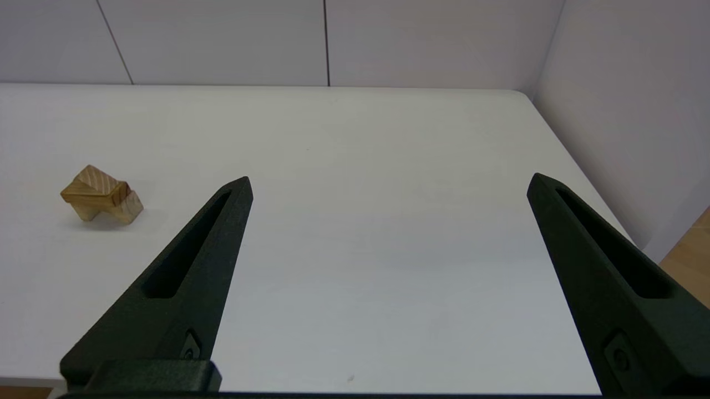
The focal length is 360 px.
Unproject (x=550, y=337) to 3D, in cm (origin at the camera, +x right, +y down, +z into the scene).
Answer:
(15.9, 11.1, 29.0)

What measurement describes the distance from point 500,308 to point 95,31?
765mm

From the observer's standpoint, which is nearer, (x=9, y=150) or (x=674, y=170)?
(x=674, y=170)

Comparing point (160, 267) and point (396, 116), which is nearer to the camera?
point (160, 267)

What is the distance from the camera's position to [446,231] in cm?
38.7

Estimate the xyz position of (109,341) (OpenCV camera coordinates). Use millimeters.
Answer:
(-46, 26, 66)

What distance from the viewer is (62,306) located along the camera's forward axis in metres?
0.32

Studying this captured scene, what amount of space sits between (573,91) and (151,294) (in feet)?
2.04

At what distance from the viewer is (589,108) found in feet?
1.63

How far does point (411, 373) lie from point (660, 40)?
1.400 feet

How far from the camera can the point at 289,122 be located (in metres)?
0.58

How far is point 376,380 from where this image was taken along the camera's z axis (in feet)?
0.87

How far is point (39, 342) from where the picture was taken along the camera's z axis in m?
0.29

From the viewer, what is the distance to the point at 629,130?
1.378 ft

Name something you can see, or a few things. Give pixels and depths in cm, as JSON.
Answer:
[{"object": "striped wedge", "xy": [94, 178], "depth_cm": 37.7}, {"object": "arch", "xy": [129, 209], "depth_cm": 39.4}]

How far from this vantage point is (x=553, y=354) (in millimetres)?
279

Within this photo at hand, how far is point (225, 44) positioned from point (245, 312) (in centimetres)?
50.7

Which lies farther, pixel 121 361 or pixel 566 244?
pixel 566 244
